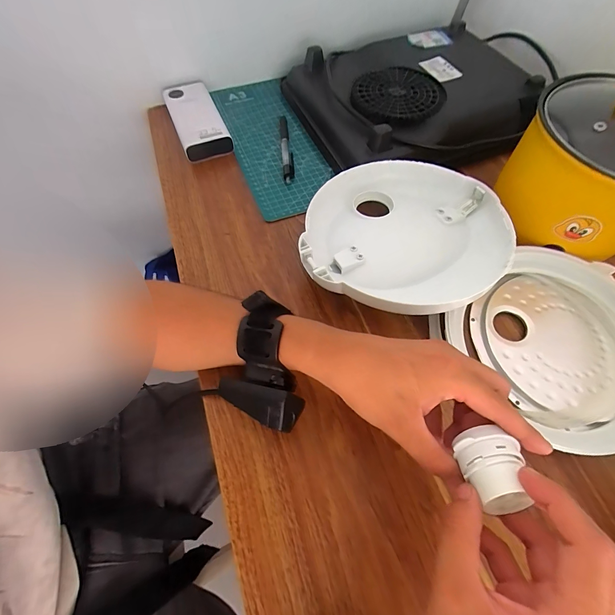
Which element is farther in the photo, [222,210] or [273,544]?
[222,210]

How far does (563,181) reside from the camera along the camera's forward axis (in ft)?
1.142

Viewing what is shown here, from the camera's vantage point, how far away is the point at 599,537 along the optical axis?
150 millimetres

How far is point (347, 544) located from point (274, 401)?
126mm

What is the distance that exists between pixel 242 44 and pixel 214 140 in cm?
11.6

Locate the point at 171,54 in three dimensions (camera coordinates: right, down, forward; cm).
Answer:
(-18.5, -34.3, 44.1)

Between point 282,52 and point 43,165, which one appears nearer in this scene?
point 282,52

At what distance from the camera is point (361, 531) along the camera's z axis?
0.256m

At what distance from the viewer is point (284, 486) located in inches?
10.63

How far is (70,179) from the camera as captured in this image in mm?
734

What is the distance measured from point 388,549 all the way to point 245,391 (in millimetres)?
164

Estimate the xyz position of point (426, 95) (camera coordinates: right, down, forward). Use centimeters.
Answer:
(16.0, -28.5, 43.7)

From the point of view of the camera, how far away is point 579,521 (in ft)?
0.514

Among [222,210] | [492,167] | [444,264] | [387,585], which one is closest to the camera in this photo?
[387,585]

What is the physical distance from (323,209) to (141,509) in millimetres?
422

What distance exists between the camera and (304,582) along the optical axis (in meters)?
0.242

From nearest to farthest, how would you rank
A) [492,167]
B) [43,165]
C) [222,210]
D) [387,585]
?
[387,585] → [222,210] → [492,167] → [43,165]

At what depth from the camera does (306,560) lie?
0.248m

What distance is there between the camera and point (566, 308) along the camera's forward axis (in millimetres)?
345

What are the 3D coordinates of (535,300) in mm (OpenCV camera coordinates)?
(245, -8, 349)

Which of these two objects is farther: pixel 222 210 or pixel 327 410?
pixel 222 210

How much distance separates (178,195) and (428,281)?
13.26 inches

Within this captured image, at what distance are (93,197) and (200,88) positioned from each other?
44.3cm
